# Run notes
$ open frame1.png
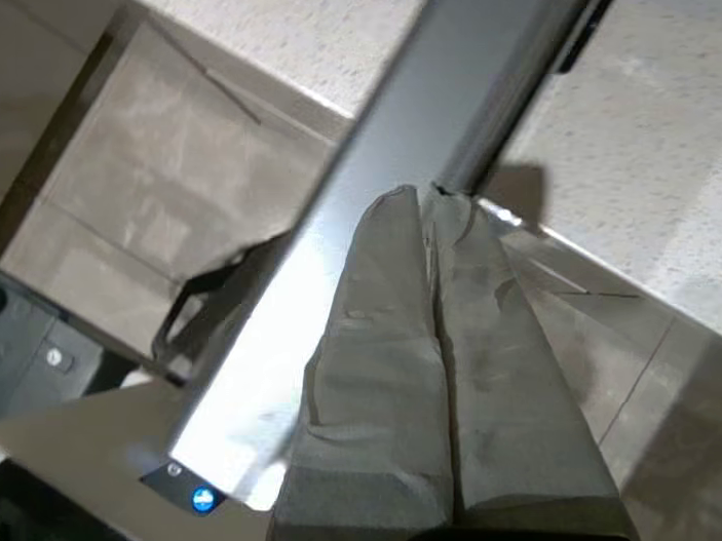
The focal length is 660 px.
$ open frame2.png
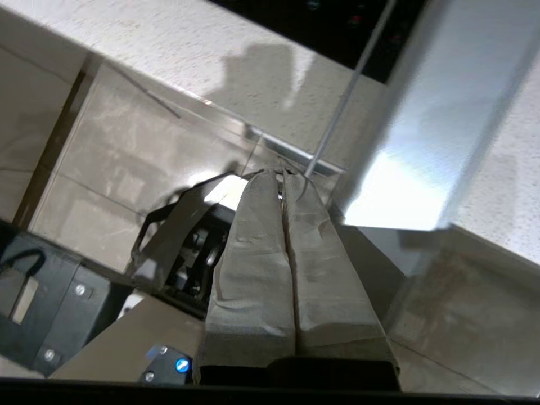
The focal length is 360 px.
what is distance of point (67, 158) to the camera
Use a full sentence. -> The z-distance from the camera to point (67, 158) is 1265 mm.
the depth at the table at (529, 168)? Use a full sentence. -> The table at (529, 168) has a depth from the camera of 377 mm.
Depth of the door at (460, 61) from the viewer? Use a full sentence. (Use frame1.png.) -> The distance from the camera to the door at (460, 61) is 169 mm.
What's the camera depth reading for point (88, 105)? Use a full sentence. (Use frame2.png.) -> The z-distance from the camera to point (88, 105) is 1241 mm.
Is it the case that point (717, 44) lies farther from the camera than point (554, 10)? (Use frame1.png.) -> yes
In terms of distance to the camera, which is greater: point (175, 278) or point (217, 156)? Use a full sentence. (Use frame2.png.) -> When point (175, 278) and point (217, 156) are compared by camera distance, the farther is point (217, 156).
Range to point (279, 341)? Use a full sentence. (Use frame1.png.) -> Seen from the camera, point (279, 341) lies at a depth of 175 mm.
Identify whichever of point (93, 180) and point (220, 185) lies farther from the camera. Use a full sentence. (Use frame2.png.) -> Between point (93, 180) and point (220, 185), the more distant from the lens is point (93, 180).
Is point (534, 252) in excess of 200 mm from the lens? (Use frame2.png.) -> yes
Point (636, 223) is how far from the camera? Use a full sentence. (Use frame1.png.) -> Along the camera's viewing axis, point (636, 223) is 430 mm out.
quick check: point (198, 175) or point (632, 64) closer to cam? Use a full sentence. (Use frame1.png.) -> Measured from the camera, the closer of point (198, 175) and point (632, 64) is point (632, 64).
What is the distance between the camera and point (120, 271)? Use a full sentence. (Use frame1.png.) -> Point (120, 271) has a depth from the camera of 1404 mm.
